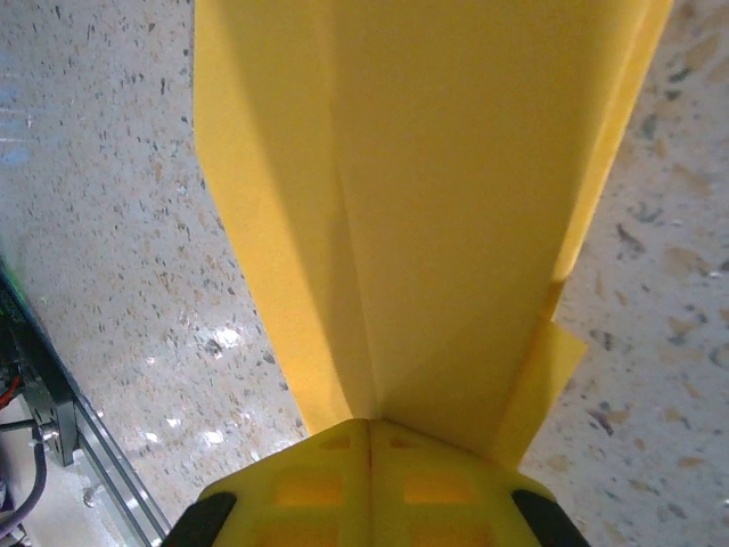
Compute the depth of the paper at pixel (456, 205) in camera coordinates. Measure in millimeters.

66

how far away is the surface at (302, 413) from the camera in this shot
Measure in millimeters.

109

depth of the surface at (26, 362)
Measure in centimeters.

29.1

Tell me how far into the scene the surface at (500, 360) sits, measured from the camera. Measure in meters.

0.068

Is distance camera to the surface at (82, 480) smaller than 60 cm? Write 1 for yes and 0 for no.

1

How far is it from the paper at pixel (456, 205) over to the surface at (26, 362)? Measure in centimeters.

33.4

